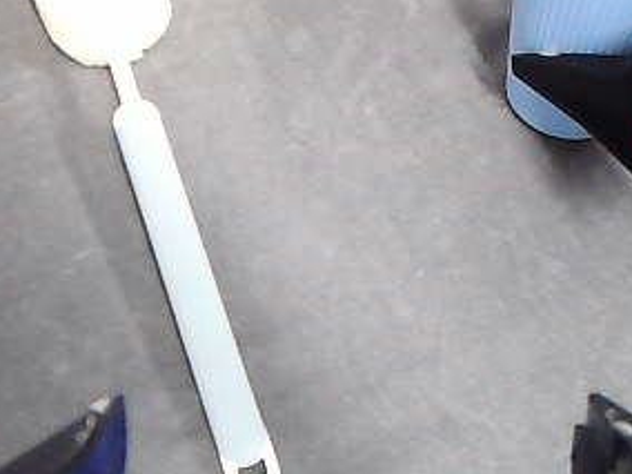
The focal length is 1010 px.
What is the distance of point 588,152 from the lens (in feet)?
1.55

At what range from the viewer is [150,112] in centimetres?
41.2

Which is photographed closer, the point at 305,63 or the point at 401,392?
the point at 401,392

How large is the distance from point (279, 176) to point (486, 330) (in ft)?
0.36

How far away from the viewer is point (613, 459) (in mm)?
116

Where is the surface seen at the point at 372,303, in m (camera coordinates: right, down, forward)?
(0.023, 0.028, 0.415)

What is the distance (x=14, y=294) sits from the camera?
393mm

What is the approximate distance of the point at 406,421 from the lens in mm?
393

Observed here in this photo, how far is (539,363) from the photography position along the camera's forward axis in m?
0.41

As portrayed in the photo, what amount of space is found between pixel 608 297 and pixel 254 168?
16.4 cm

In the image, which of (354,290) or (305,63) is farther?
(305,63)

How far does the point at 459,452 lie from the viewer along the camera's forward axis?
0.39m

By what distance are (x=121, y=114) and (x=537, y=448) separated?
21.3cm

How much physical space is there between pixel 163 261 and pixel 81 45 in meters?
0.11

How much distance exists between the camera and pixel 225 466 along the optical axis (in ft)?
1.21

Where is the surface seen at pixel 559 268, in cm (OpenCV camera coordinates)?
(10.7, 1.4, 43.8)

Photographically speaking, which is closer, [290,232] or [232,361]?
[232,361]
